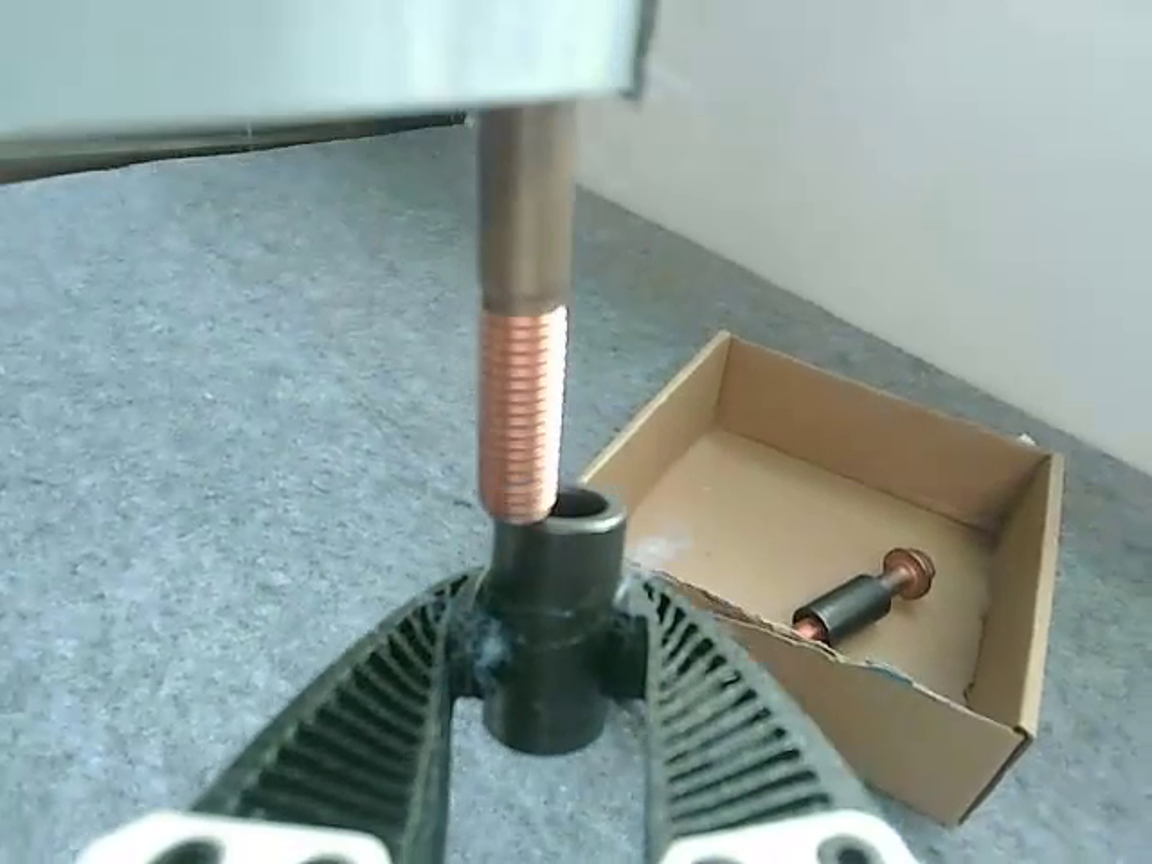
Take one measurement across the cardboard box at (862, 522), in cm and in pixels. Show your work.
True size ≈ 17.9 cm
Opposite edges: (695, 360), (1039, 693)
Size in pixels = sqrt((1039 - 695)^2 + (693 - 360)^2) = 479 px
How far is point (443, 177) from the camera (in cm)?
63.7
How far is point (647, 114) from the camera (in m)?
0.59
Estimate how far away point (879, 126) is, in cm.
46.8
